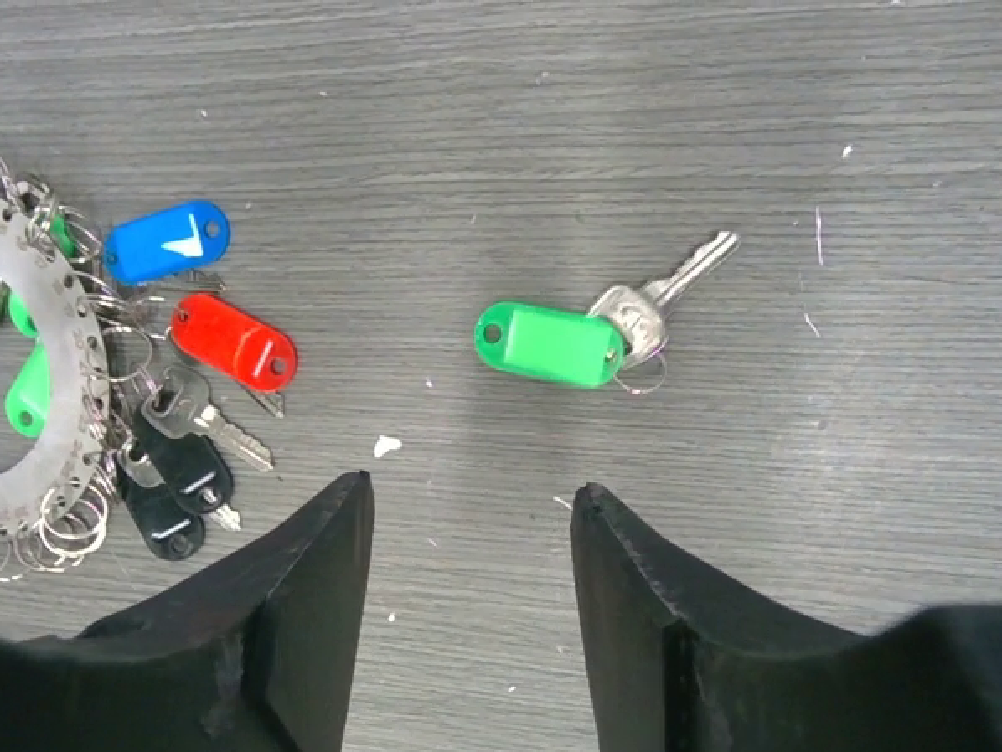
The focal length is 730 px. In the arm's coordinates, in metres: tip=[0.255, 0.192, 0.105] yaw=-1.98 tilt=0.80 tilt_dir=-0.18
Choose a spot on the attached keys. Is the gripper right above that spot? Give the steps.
Attached keys: at (201, 453)
Going straight down, the gripper lands at: (536, 438)
Offset right in the image ~ -0.122 m
Offset up in the image ~ -0.008 m
Image right, in the arm's axes = (cos(yaw), sin(yaw)) = (cos(-1.98), sin(-1.98)) = (-0.398, -0.917)
Image up, in the arm's axes = (-sin(yaw), cos(yaw)) = (0.917, -0.398)
Move = offset right * image right + offset up * image up = -0.122 * (-0.398, -0.917) + (-0.008) * (0.917, -0.398) = (0.041, 0.115) m
Target = tip + move = (0.255, 0.192) + (0.041, 0.115) = (0.296, 0.307) m
Length of the move = sqrt(0.041**2 + 0.115**2) = 0.122 m
Lined up (within 0.02 m)? 0.122 >= 0.02, so no
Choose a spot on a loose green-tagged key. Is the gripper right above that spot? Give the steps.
Loose green-tagged key: at (553, 345)
Going straight down, the gripper lands at: (536, 438)
Offset right in the image ~ 0.006 m
Offset up in the image ~ 0.031 m
Image right, in the arm's axes = (cos(yaw), sin(yaw)) = (cos(-1.98), sin(-1.98)) = (-0.398, -0.917)
Image up, in the arm's axes = (-sin(yaw), cos(yaw)) = (0.917, -0.398)
Move = offset right * image right + offset up * image up = 0.006 * (-0.398, -0.917) + 0.031 * (0.917, -0.398) = (0.026, -0.018) m
Target = tip + move = (0.255, 0.192) + (0.026, -0.018) = (0.281, 0.174) m
Length of the move = sqrt(0.026**2 + (-0.018)**2) = 0.032 m
Lined up (within 0.02 m)? 0.032 >= 0.02, so no
